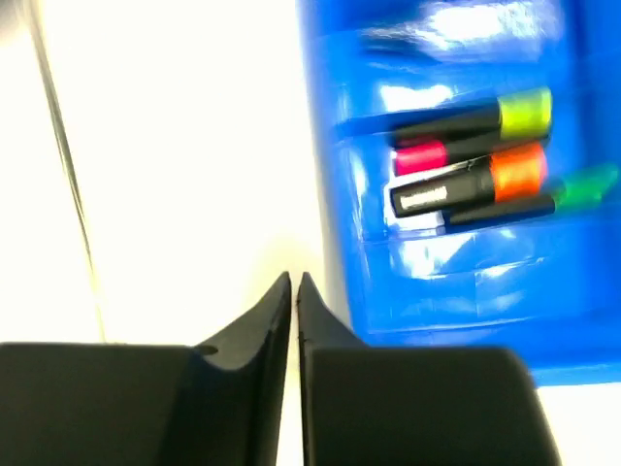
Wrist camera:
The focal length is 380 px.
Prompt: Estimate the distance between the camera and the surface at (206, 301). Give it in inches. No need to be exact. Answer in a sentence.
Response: I'd estimate 13 inches.

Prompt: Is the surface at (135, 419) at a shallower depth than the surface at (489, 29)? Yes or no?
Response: yes

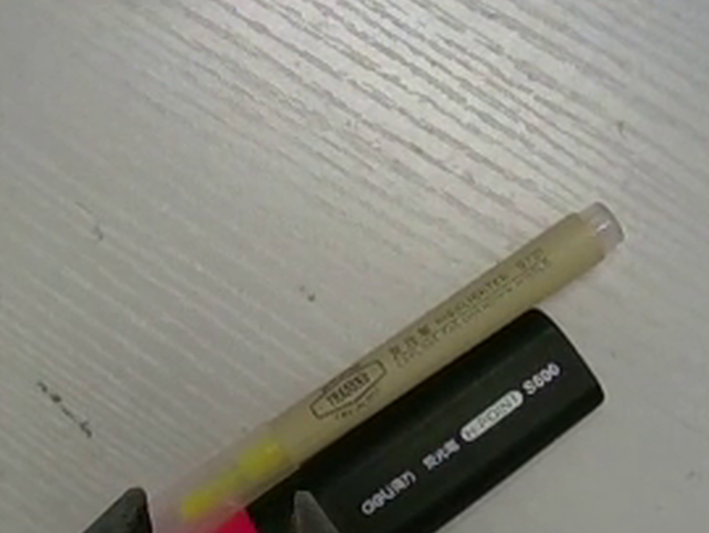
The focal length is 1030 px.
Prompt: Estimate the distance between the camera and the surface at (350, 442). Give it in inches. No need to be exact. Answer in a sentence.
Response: I'd estimate 8 inches.

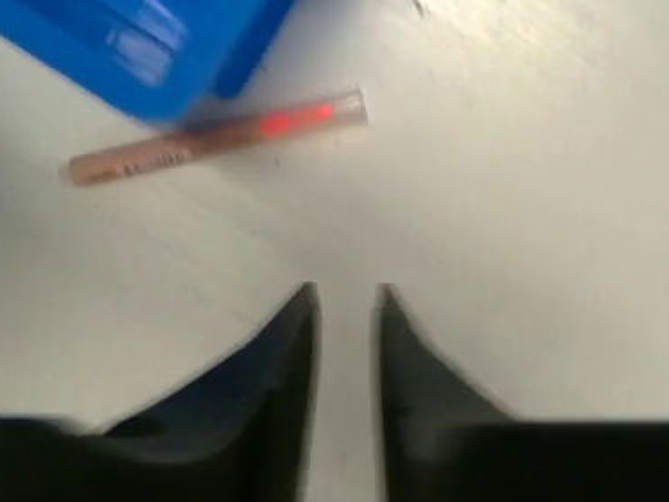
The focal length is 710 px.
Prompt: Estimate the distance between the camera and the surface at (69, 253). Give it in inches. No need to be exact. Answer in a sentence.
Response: I'd estimate 11 inches.

